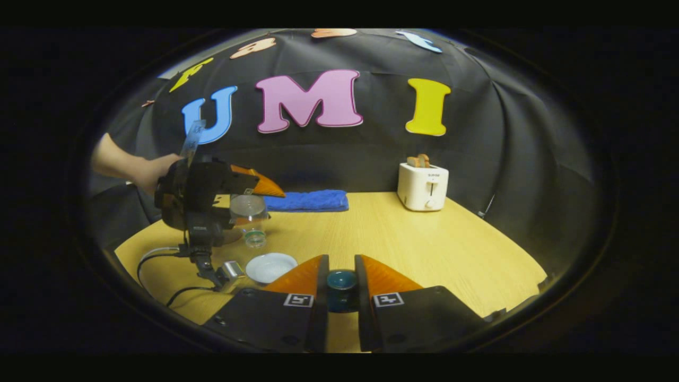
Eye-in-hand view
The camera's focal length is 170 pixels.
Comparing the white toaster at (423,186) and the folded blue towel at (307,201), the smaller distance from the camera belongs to the white toaster.
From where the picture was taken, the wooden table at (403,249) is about 32.9 cm away.
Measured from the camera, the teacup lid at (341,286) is 9.7 cm away.
